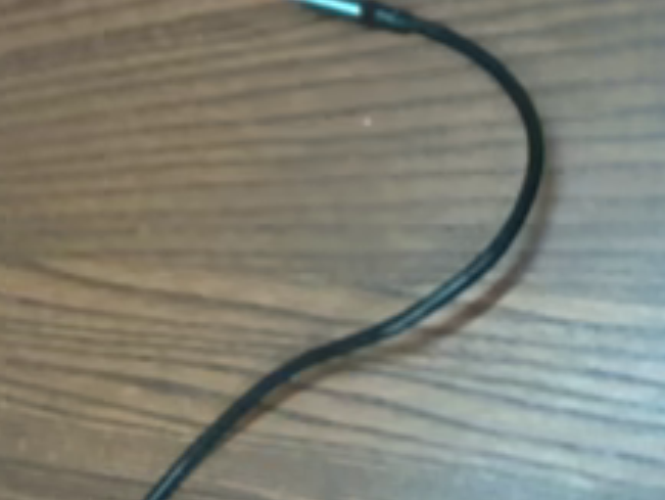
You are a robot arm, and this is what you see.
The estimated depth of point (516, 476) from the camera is 288 mm.
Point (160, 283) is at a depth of 348 mm.
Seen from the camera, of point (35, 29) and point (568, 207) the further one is point (35, 29).
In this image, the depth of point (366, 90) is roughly 333 mm.
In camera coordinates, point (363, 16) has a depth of 338 mm.
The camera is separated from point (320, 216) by 330 mm.
